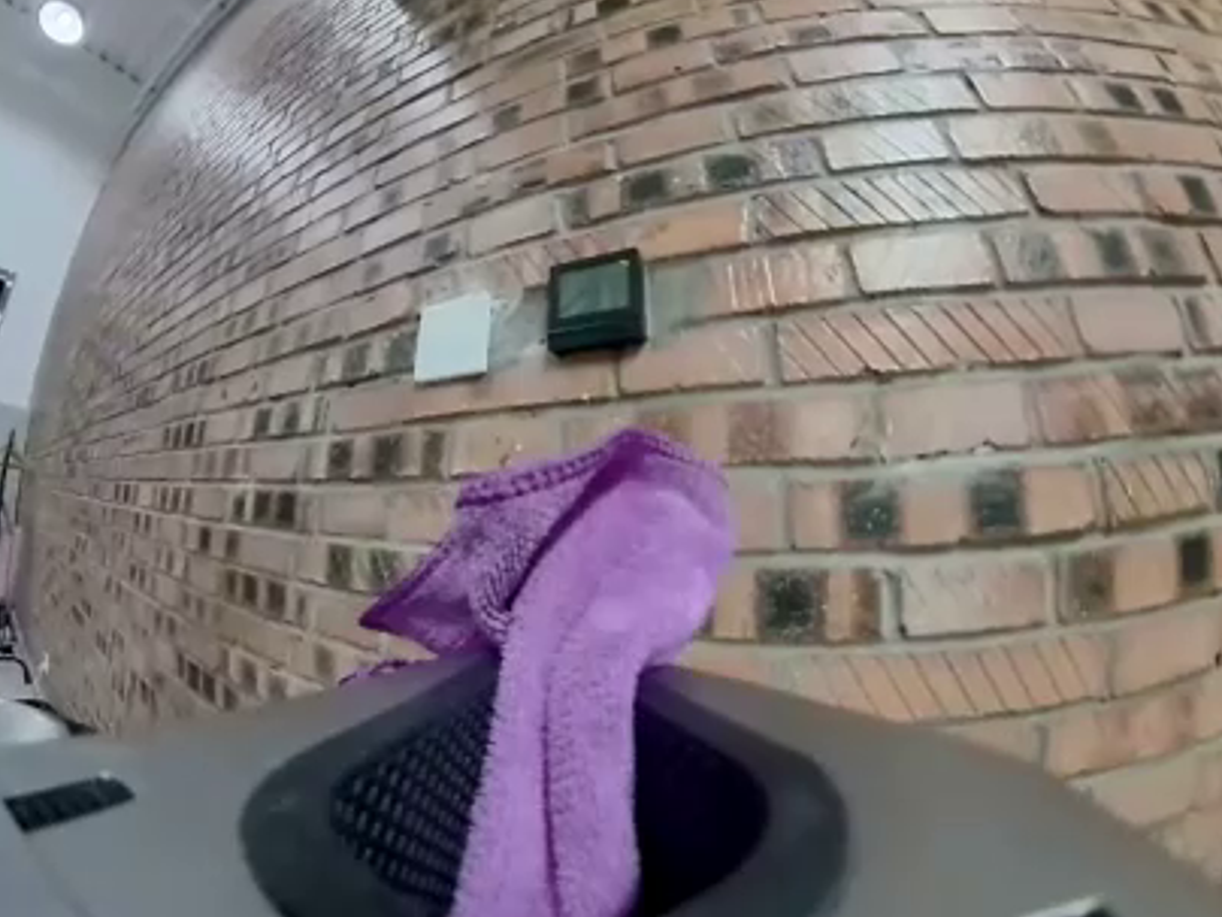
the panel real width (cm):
9.1
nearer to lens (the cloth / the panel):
cloth
